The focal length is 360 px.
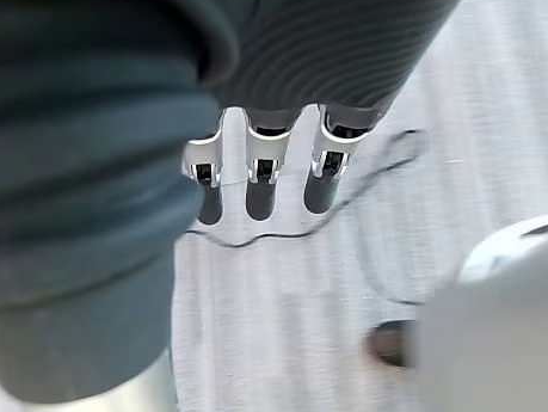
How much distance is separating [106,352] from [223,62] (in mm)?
55

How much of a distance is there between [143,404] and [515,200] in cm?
57.4

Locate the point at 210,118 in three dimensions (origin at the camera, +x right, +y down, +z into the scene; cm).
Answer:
(-1.2, -1.6, 6.8)

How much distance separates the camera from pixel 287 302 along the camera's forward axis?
57.9cm

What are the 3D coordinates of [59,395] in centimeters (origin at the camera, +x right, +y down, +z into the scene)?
(-3.8, 3.4, 5.7)

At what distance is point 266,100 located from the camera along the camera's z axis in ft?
0.30

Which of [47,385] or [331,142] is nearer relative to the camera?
[47,385]

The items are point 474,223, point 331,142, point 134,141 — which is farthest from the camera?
point 474,223

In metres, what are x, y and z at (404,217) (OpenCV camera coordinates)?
(0.187, 0.019, 0.546)

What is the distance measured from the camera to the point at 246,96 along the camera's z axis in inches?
3.48

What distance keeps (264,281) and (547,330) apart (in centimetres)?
44.2

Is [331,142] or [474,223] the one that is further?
[474,223]

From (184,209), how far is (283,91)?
0.04m

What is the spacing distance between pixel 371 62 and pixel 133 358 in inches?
3.06

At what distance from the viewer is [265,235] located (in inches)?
24.10

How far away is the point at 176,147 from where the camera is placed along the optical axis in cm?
6.0

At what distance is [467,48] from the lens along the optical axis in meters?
0.59

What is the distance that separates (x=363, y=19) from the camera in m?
0.07

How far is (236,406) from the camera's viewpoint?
55.9 centimetres

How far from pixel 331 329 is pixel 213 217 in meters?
0.43

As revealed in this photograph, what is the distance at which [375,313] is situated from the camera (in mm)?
547

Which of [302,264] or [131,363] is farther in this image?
[302,264]

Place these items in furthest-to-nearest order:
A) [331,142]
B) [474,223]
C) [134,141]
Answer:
[474,223] → [331,142] → [134,141]
